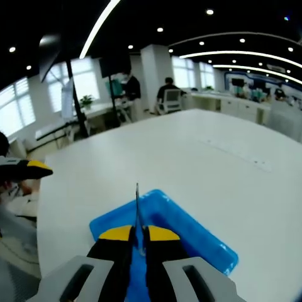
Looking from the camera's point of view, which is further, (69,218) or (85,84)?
(85,84)

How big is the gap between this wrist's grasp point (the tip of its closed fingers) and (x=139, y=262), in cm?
8.8

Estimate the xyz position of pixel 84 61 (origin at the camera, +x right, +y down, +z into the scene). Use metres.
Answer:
(-1.931, -2.836, 3.052)

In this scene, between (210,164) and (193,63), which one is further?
(193,63)

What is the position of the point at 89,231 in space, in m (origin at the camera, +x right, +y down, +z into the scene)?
(-0.109, 0.146, 0.190)

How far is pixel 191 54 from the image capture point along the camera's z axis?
157.06 inches

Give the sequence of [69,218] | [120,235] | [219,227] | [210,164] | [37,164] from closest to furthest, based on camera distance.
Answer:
[120,235] < [37,164] < [219,227] < [69,218] < [210,164]

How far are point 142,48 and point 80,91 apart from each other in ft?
7.743

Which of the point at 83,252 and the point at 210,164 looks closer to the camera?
the point at 83,252

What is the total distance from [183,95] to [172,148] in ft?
9.256

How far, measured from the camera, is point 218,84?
586.8 centimetres

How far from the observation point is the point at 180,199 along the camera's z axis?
25.2 cm

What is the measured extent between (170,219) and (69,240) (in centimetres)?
18.7

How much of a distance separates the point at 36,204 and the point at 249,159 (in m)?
0.920

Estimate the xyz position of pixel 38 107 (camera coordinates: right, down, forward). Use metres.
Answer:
(-3.254, -1.397, 2.725)

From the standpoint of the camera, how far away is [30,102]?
2527 millimetres

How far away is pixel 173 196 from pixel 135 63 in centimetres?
484.1

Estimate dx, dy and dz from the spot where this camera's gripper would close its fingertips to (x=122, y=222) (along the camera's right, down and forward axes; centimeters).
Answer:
(-3.5, 4.0, 6.4)

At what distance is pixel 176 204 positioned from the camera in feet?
0.576

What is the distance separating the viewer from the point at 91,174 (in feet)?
1.162

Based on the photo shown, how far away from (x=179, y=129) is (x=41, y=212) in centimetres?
63.0

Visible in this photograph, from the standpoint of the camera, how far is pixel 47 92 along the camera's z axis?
2759 mm

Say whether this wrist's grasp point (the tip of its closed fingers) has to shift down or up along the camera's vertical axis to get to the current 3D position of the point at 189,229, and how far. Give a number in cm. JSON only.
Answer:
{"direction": "down", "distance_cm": 3.4}

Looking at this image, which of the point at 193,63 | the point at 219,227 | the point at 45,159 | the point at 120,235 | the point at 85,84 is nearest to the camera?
the point at 120,235

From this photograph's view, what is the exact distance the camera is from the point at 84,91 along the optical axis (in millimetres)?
3411

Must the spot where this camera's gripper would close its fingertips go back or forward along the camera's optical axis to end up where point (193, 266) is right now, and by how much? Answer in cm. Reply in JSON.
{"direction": "back", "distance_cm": 7.6}

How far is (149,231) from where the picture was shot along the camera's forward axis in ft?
0.281
